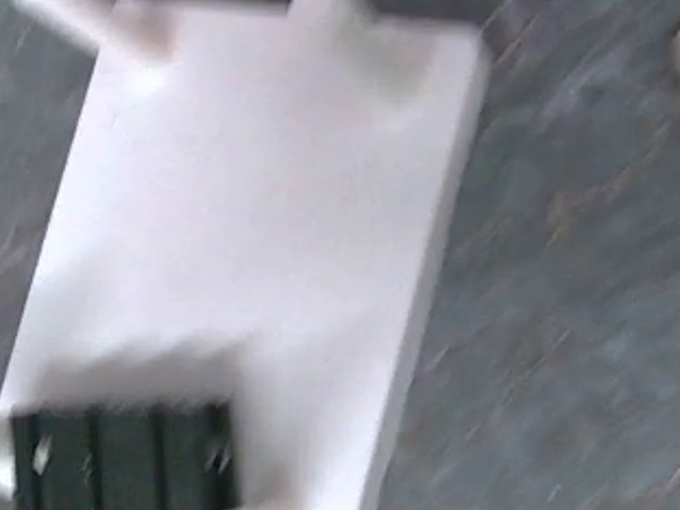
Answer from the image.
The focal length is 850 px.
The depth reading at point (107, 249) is 0.250 m.
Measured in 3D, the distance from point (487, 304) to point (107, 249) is 0.111 m.
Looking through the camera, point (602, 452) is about 0.213 m away.
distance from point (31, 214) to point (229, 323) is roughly 0.092 m
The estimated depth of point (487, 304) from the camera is 0.227 m.
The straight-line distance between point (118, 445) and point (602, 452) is 0.120 m.
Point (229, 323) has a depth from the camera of 0.234 m.
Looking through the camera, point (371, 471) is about 0.219 m away.
